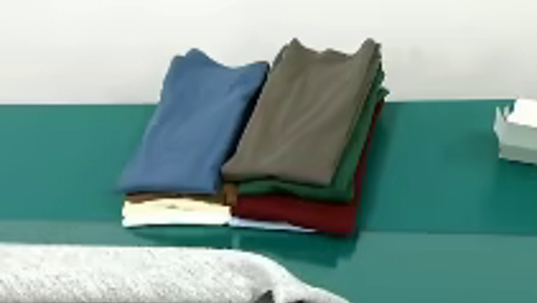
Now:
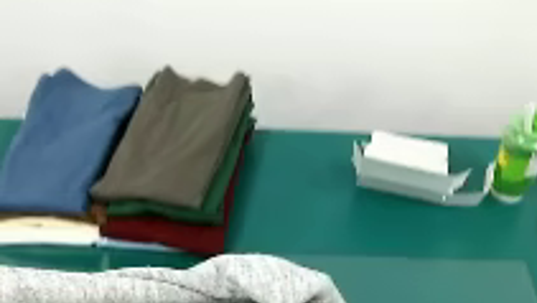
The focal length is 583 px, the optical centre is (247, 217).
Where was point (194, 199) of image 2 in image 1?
[323, 176]
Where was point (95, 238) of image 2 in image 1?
[227, 217]
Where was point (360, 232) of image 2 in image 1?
[505, 208]
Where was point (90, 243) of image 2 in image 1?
[222, 223]
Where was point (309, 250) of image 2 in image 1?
[447, 227]
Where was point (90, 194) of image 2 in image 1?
[221, 174]
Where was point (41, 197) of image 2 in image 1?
[175, 176]
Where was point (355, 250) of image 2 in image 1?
[499, 227]
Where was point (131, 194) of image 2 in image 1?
[260, 172]
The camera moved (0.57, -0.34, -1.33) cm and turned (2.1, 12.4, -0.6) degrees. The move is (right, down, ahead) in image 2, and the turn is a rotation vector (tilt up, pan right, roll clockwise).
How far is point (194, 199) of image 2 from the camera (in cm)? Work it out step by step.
In image 1: (323, 176)
Lens distortion: small
Corrected for the turn = (323, 176) rotated by (-2.1, -12.4, 0.6) degrees = (197, 198)
Disparity in x = 197 - 194 = 3 px, too small to triangulate
Estimated depth ≈ 84.9 cm
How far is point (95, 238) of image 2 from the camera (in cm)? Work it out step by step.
In image 1: (227, 217)
Lens distortion: small
Corrected for the turn = (227, 217) rotated by (-2.1, -12.4, 0.6) degrees = (98, 238)
Disparity in x = 98 - 95 = 3 px, too small to triangulate
Estimated depth ≈ 89.5 cm
